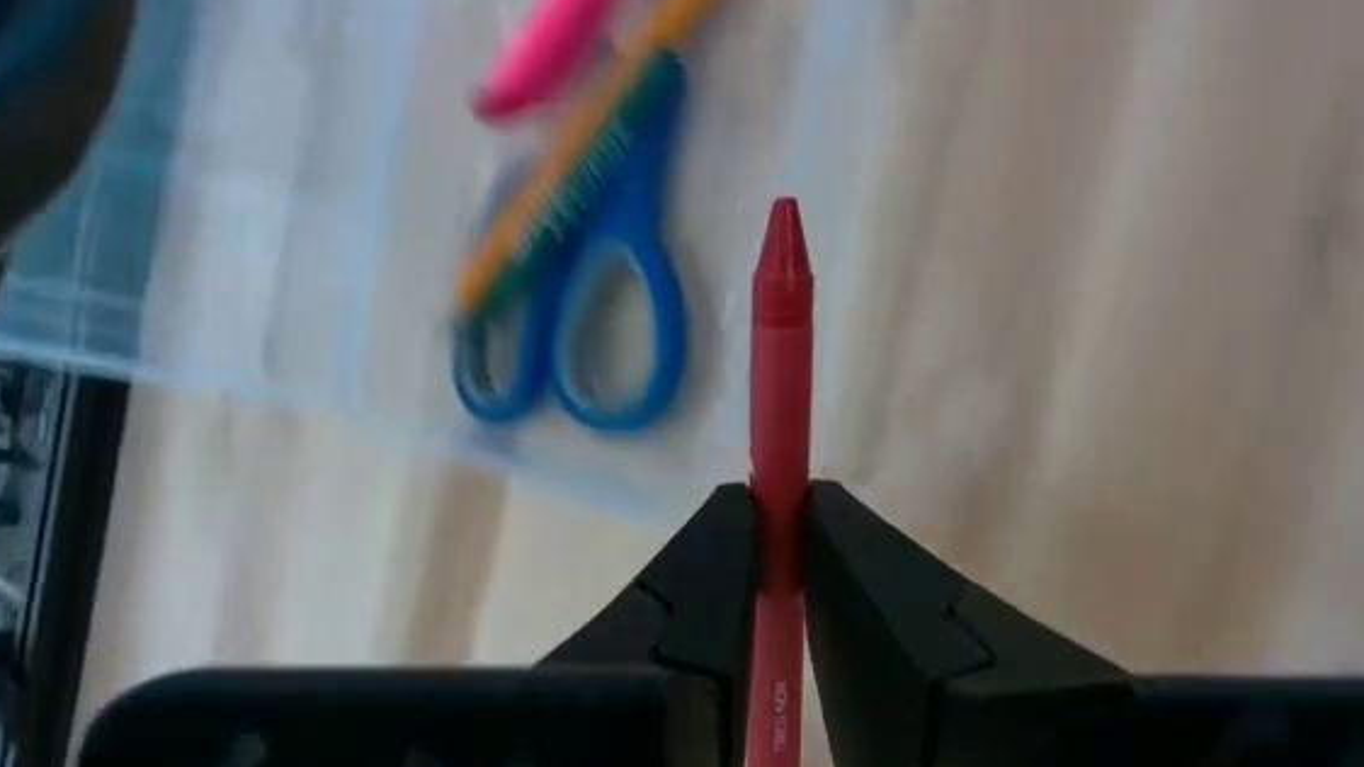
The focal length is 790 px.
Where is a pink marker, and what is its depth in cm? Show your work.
Position in the image: (554, 27)
Opposite edges: (532, 8), (593, 52)
Size in pixels = √((593 − 532)² + (52 − 8)²) = 75 px
Real size ≈ 1.8 cm
Depth = focal length × real size ÷ size in pixels = 790 × 1.8 ÷ 75 = 19.0 cm
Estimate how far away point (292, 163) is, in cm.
28.4
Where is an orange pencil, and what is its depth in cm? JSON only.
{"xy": [615, 112], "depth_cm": 18.9}
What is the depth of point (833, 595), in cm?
8.3
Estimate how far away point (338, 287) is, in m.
0.266
